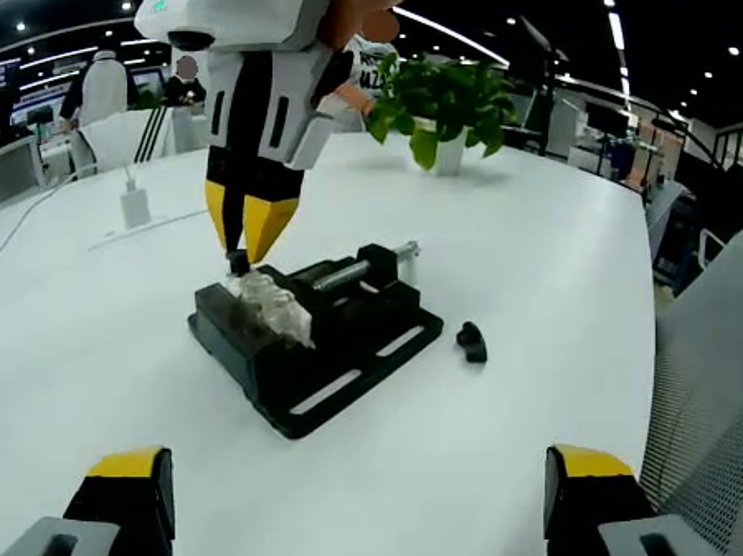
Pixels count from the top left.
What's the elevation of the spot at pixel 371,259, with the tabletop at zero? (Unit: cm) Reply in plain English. Its height is 4.0 cm.
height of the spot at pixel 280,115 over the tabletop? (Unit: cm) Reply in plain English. It's 15.4 cm up.
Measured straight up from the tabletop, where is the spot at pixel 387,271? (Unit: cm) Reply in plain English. Its height is 3.3 cm.
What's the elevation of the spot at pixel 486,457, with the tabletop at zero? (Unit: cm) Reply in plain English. It's 0.0 cm up.
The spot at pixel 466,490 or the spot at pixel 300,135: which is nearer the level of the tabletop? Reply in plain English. The spot at pixel 466,490 is lower.
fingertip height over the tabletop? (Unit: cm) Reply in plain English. The drop is 5.1 cm.
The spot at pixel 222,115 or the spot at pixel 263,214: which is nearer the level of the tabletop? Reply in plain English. It's the spot at pixel 263,214.
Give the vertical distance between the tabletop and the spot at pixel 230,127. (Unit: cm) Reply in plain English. Its height is 14.6 cm.
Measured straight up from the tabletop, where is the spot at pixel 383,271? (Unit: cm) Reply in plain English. Its height is 3.3 cm.
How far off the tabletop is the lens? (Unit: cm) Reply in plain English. It's 16.4 cm up.
